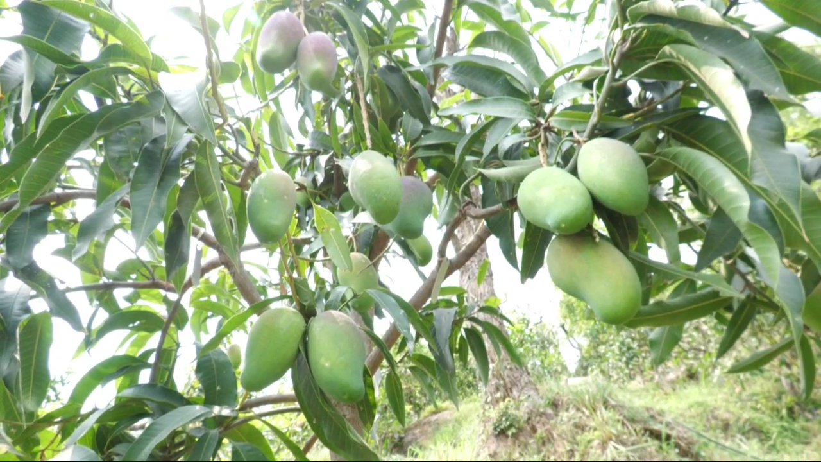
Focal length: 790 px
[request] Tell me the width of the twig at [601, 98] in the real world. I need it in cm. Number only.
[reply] 0.7
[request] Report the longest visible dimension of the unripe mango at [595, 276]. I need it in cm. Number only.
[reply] 11.1
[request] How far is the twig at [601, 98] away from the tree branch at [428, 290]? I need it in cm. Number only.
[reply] 55.3
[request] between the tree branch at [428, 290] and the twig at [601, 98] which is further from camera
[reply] tree branch
